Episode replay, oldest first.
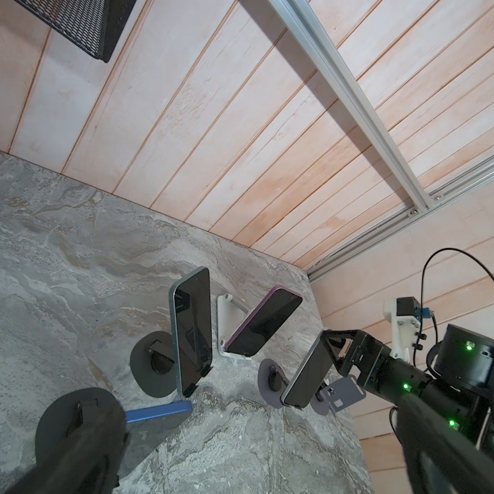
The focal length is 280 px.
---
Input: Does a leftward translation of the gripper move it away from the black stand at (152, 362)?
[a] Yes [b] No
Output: b
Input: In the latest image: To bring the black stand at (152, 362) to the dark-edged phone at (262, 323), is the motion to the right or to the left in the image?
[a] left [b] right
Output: b
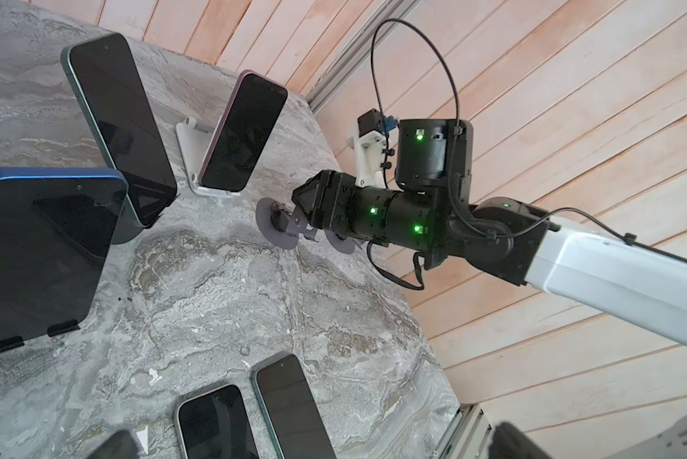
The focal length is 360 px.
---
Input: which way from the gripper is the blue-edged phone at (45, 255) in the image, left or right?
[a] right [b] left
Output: b
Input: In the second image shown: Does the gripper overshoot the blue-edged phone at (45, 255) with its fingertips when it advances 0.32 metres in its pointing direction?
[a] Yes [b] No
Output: a
